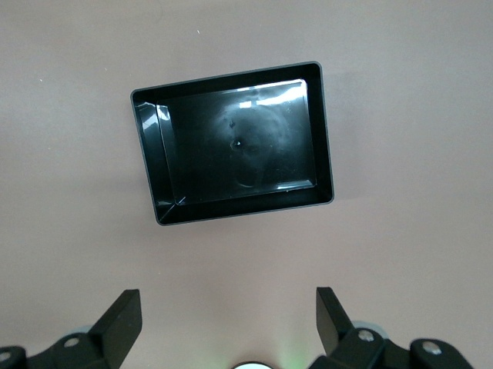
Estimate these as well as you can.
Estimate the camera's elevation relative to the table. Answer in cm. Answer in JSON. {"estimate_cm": 61.1}
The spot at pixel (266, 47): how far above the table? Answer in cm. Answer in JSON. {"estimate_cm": 0.0}
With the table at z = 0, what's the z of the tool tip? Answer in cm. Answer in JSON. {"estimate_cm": 46.4}
